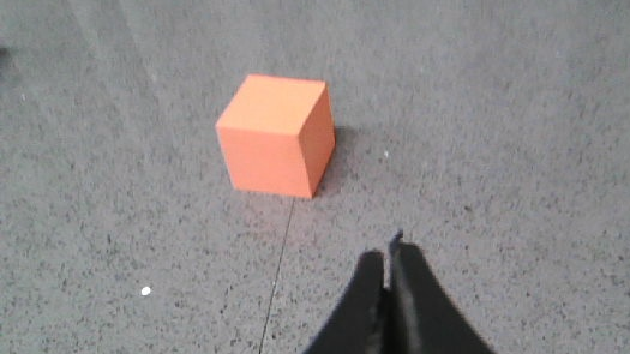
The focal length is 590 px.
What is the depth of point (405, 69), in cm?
54.1
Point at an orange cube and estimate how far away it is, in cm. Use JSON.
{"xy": [276, 125], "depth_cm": 39.3}
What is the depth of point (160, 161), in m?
0.461
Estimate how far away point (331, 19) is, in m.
0.616
